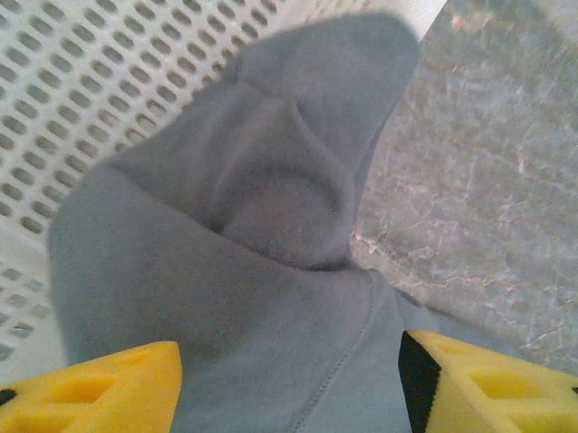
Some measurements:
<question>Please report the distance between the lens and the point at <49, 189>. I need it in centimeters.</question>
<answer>18.2</answer>
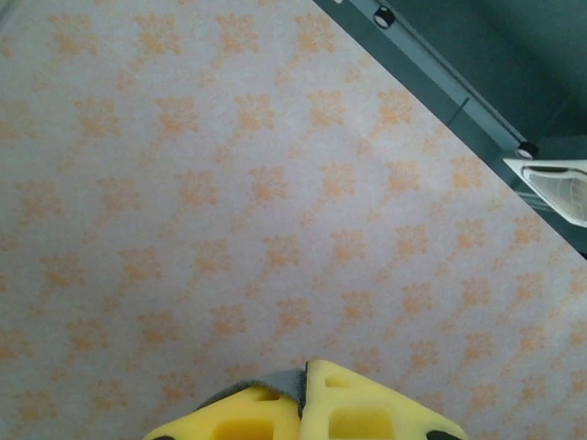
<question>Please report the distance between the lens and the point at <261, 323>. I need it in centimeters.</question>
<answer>58.4</answer>
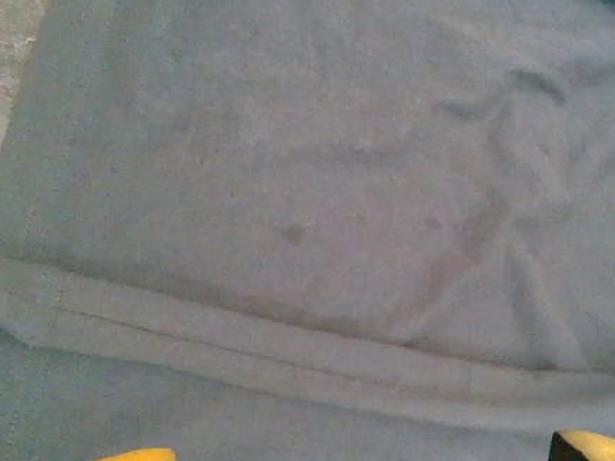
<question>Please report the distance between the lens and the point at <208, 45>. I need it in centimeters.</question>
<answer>24.2</answer>
